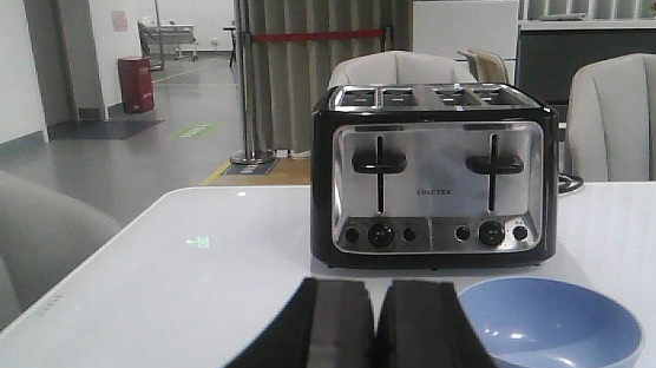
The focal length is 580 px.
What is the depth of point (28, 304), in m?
0.701
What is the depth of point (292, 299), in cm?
10.7
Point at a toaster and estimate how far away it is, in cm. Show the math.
Pixel: (437, 175)
Edge pixels: (312, 175), (557, 175)
Span in the image = 557 - 312 = 245 px
Actual span: about 25.2 cm
Depth = focal length * actual span / span in the image = 580 * 25.2 / 245 = 59.7 cm
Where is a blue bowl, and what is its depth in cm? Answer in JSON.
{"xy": [564, 342], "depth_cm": 46.4}
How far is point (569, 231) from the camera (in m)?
0.739
